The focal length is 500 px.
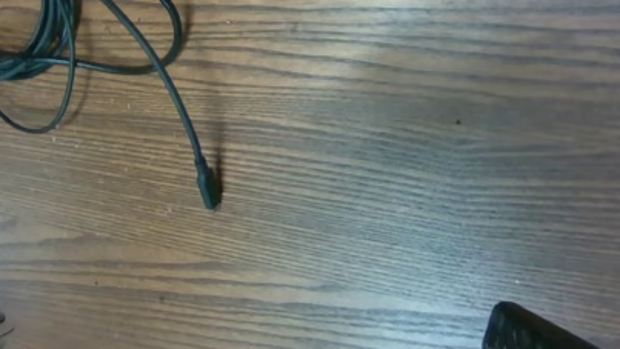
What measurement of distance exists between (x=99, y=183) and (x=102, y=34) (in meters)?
0.101

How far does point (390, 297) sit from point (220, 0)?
0.598ft

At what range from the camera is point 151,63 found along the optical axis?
0.911 ft

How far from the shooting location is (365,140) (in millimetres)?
255

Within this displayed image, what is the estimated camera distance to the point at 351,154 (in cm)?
26.0

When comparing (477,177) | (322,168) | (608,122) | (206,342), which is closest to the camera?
(608,122)

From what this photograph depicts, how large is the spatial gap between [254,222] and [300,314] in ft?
0.204

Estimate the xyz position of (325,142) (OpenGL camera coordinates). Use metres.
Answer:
(0.007, 0.017, -0.262)

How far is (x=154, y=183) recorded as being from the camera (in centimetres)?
30.8

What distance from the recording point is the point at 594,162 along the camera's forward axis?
0.227m

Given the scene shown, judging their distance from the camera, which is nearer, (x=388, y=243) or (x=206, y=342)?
(x=388, y=243)

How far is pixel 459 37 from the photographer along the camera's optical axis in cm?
22.6

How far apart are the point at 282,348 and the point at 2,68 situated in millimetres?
253

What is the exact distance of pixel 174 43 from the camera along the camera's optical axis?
0.267 meters

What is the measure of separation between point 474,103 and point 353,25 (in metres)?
0.066

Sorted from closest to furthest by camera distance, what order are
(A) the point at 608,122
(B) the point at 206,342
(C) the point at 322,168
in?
1. (A) the point at 608,122
2. (C) the point at 322,168
3. (B) the point at 206,342

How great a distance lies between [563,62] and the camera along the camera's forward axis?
0.712ft

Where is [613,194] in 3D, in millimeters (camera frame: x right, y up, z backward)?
(127, -8, -229)

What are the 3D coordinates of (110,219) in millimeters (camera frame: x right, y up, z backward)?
(-137, -31, -330)

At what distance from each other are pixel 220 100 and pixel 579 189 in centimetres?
17.6

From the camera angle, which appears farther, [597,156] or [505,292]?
[505,292]

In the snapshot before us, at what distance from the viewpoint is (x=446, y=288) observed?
269 mm

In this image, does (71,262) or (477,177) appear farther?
(71,262)
